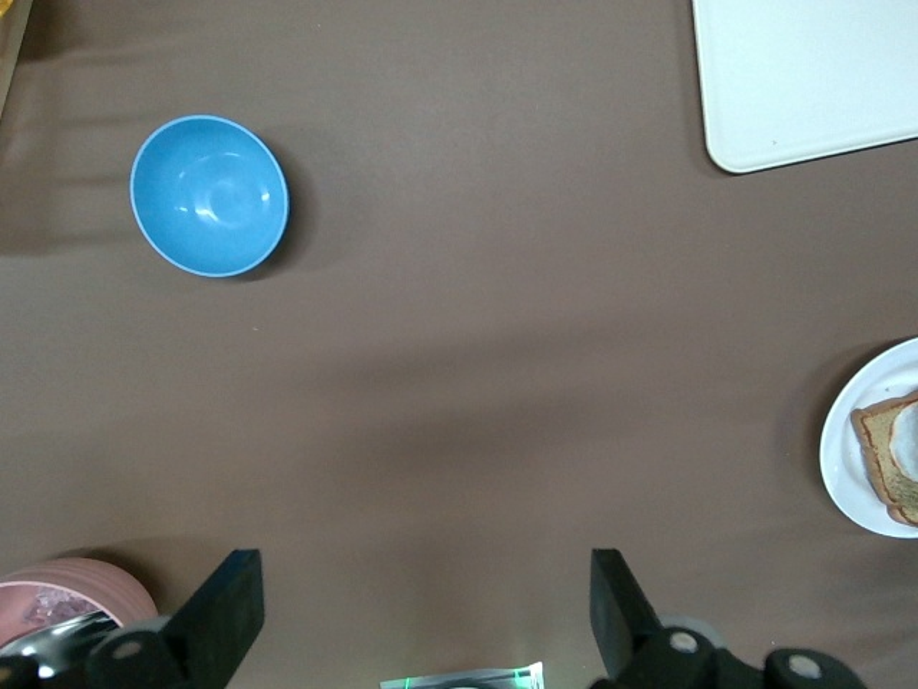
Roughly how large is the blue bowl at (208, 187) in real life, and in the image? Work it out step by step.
Actual span: about 13.5 cm
Edges: (155, 249), (262, 142)
Apparent span = sqrt((262 - 155)^2 + (249 - 142)^2) = 151 px
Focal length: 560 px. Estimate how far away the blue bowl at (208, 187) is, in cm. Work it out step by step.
Distance = focal length * actual span / apparent span = 560 * 13.5 / 151 = 50.1 cm
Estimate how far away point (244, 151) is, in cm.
49.8
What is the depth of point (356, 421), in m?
0.58
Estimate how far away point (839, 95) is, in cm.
51.1
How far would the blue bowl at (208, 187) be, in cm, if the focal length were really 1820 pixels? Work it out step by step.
Distance = focal length * actual span / apparent span = 1820 * 13.5 / 151 = 162.7 cm
